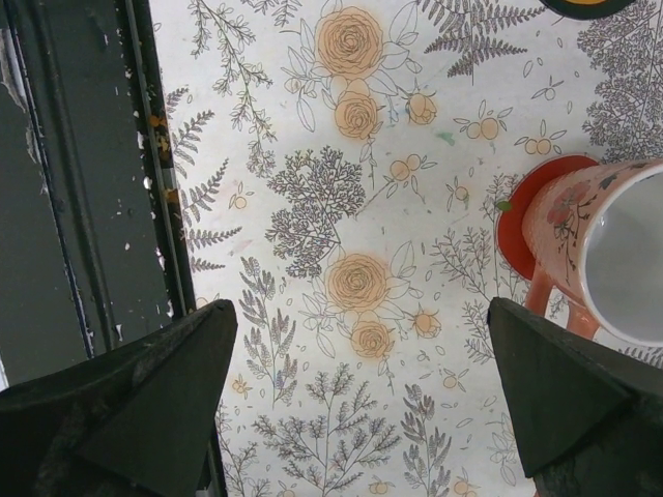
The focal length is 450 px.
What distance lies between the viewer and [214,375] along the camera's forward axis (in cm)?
13.2

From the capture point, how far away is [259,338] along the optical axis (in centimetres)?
30.7

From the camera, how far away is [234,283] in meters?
0.299

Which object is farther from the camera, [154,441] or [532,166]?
[532,166]

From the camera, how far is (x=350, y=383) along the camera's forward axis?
312 mm

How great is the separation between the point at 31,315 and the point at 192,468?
0.249 m

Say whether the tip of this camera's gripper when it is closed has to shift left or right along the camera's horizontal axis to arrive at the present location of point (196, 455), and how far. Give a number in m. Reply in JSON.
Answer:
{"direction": "left", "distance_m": 0.045}

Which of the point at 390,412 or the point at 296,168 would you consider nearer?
the point at 296,168

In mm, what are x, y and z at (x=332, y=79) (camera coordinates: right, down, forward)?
(1, -101, 269)

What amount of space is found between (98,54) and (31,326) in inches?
7.07

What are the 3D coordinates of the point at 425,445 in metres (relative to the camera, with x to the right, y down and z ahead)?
(0.069, 0.144, 0.320)

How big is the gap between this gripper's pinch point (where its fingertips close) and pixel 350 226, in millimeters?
143

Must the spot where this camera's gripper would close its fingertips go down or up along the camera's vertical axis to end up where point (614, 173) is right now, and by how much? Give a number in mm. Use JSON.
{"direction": "up", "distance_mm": 53}

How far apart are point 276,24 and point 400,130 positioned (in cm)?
9.5

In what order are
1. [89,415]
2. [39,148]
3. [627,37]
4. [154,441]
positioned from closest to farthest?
[89,415] < [154,441] < [627,37] < [39,148]

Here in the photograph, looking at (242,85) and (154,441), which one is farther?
(242,85)

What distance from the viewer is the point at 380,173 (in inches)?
11.01

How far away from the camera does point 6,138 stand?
28.0cm

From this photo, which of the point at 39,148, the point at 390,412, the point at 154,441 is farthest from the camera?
the point at 390,412

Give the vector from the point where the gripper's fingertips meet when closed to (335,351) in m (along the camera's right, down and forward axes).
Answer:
(-0.007, 0.051, 0.158)

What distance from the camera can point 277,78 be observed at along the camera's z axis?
0.887 feet

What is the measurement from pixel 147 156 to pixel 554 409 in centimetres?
26.6

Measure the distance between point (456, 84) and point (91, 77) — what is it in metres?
0.217

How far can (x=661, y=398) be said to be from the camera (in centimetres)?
6.3

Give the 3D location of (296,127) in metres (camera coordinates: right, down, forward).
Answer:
(-0.021, -0.073, 0.276)

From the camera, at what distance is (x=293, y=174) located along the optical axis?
0.926 feet

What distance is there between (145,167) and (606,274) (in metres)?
0.286
